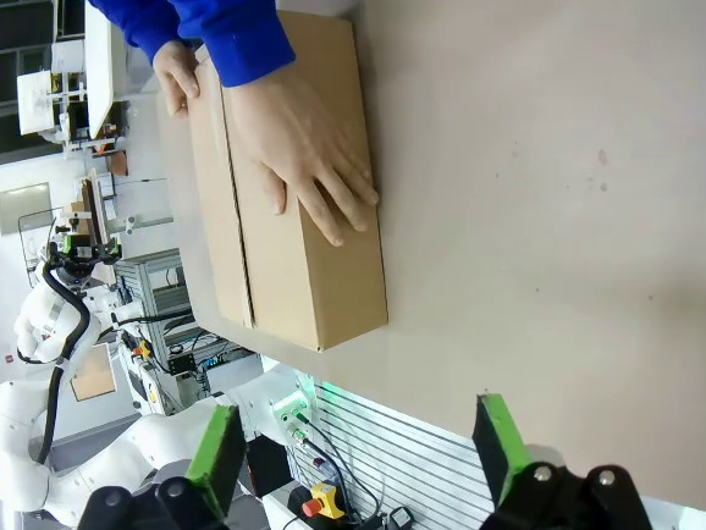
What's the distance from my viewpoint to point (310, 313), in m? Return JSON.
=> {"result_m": 0.447}
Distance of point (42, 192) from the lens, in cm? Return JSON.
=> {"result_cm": 462.5}
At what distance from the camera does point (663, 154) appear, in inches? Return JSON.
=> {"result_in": 9.8}
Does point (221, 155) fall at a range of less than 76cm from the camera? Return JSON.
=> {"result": true}
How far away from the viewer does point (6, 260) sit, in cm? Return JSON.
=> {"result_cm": 440.4}
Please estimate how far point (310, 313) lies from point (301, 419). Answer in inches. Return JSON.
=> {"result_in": 22.4}
